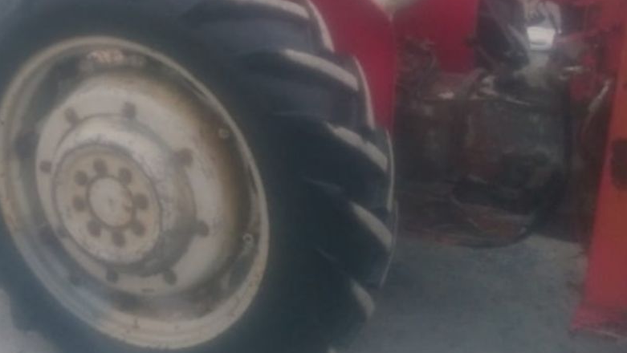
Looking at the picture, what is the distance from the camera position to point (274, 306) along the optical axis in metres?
2.10

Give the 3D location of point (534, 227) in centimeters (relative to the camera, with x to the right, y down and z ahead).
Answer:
(51, 12, 250)

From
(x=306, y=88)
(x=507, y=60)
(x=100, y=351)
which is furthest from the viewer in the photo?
(x=507, y=60)

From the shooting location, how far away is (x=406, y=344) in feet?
8.71

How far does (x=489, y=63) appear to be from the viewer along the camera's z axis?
10.1ft

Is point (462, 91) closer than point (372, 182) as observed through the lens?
No

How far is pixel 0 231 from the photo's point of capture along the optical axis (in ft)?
7.74

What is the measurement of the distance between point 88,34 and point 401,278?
131 cm

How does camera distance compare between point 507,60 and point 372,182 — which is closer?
point 372,182

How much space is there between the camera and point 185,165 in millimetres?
2177

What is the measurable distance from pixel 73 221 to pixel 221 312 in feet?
1.33

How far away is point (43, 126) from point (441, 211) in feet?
3.26

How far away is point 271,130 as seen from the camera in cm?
196

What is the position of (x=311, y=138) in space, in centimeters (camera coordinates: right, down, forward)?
(-1, -7, 195)

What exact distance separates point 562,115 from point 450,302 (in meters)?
0.68

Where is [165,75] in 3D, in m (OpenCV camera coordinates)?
(-0.33, -0.22, 2.19)

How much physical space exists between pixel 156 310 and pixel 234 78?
2.27 ft

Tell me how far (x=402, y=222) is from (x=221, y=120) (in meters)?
0.61

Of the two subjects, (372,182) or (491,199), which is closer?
(372,182)

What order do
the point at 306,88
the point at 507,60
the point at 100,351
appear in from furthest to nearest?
the point at 507,60
the point at 100,351
the point at 306,88

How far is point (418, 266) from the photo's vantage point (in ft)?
10.1

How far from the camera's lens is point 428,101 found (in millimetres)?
2507

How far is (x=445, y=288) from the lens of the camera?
116 inches
